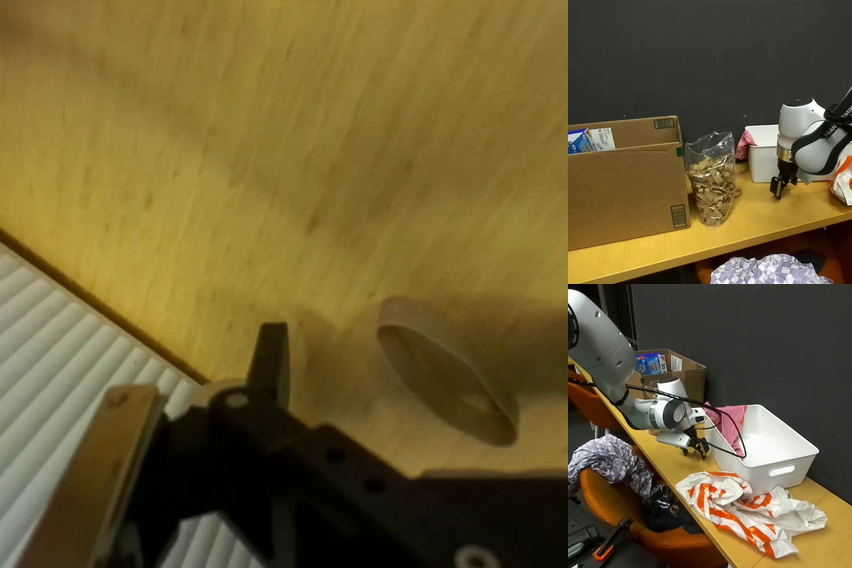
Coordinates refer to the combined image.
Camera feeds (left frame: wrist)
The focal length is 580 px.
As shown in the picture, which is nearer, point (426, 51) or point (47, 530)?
point (47, 530)

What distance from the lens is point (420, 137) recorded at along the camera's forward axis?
14.3cm

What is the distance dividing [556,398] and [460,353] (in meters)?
0.036

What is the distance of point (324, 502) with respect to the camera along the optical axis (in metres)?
0.088

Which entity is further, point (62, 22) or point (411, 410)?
point (411, 410)

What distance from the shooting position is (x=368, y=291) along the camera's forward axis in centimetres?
17.1

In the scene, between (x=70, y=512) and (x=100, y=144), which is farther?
(x=100, y=144)

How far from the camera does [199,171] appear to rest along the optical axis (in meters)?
0.168

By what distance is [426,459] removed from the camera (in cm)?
19.8

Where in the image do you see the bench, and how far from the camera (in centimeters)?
(343, 119), 14.7 centimeters

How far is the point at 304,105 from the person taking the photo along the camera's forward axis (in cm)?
14.8

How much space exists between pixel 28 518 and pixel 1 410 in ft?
0.098

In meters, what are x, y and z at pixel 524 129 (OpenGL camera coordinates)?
(0.058, 0.037, -0.134)

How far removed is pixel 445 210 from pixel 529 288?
0.107ft

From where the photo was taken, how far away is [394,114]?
14.2 centimetres

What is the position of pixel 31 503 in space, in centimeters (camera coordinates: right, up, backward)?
(-6.2, -5.4, -15.0)

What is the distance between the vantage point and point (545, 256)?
148 millimetres

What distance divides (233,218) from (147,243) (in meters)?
0.032
